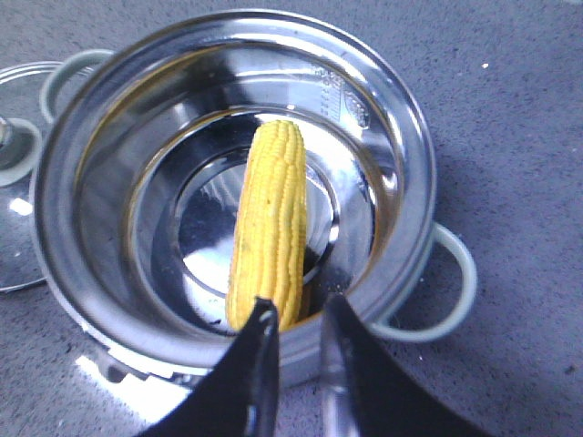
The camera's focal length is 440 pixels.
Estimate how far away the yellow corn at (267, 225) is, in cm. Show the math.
True span: about 4.6 cm
Opposite edges: (235, 223), (306, 228)
Span in pixels = sqrt((306 - 235)^2 + (228 - 223)^2) = 71 px
Depth = focal length * true span / span in pixels = 440 * 4.6 / 71 = 28.5 cm
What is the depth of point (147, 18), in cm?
48.9
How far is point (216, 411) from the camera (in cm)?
6.7
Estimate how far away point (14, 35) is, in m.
0.489
